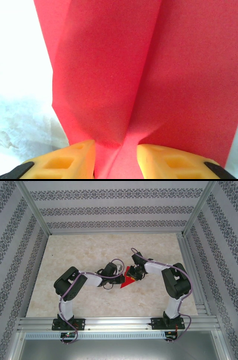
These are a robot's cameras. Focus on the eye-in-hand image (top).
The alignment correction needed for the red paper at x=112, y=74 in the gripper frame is 0 centimeters to the left and 5 centimeters up.
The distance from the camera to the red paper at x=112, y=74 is 7 centimeters.
